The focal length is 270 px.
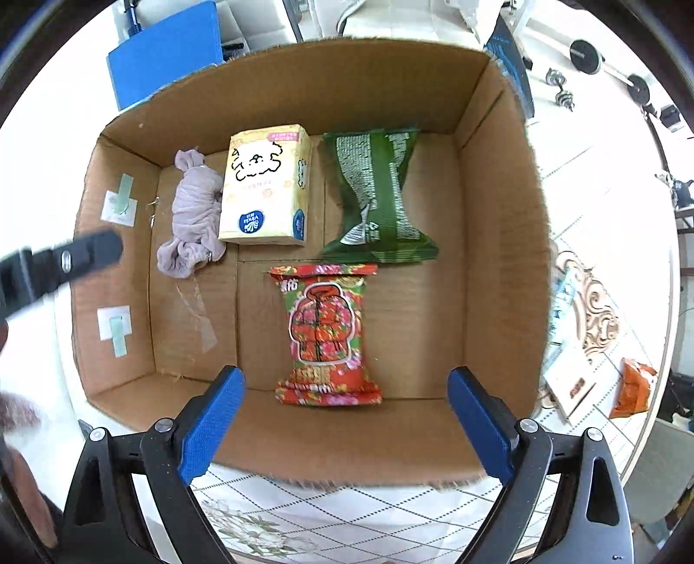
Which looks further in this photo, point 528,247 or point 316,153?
point 316,153

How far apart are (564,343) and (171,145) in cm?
44.2

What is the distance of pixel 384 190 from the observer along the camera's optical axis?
0.16 m

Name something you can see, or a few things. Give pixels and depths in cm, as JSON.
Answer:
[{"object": "yellow tissue pack", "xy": [265, 185], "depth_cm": 17.5}]

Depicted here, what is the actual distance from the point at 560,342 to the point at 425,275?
0.553ft

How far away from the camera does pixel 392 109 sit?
0.555 ft

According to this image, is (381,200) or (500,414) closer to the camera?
(500,414)

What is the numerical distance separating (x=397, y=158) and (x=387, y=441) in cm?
18.7

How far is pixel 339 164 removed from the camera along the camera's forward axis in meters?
0.18

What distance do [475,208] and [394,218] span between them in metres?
0.07

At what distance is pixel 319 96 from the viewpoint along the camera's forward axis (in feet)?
0.51

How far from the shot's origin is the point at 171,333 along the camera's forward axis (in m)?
0.23

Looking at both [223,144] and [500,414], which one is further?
[223,144]

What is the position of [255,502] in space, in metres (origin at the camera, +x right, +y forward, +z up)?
(-0.114, 0.248, -0.263)

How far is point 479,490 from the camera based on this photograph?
8.64 inches

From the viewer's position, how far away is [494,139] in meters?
0.13

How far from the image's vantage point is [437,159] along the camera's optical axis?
200 mm

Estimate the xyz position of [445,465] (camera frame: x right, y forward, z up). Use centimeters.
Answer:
(5.6, 11.8, -9.5)
